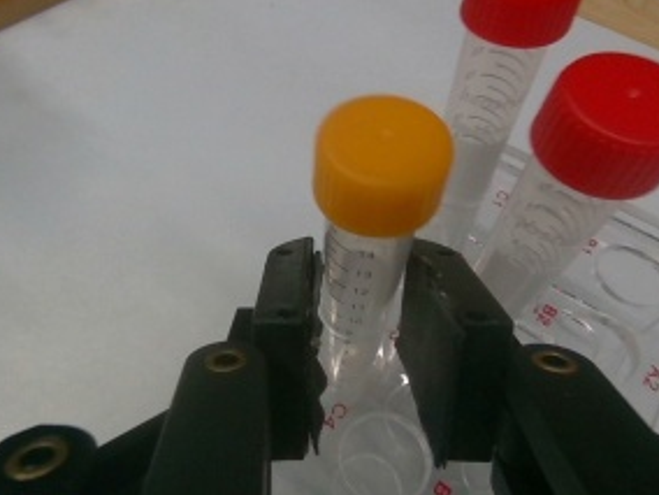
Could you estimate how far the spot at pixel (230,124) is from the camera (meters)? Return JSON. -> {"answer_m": 0.250}
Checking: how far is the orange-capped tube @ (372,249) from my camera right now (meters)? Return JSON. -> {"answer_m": 0.076}
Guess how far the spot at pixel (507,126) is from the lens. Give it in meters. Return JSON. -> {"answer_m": 0.115}
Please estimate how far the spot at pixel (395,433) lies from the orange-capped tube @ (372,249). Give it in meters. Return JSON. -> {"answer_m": 0.106}
